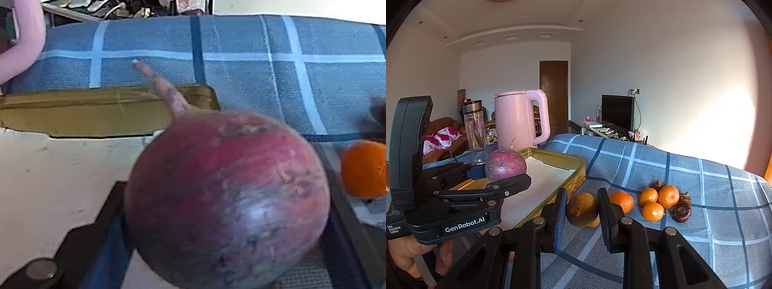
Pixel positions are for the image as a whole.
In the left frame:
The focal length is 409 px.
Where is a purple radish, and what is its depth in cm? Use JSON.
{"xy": [227, 204], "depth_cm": 8.0}
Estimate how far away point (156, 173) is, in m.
0.09
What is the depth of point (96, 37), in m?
0.42
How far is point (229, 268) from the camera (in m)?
0.08
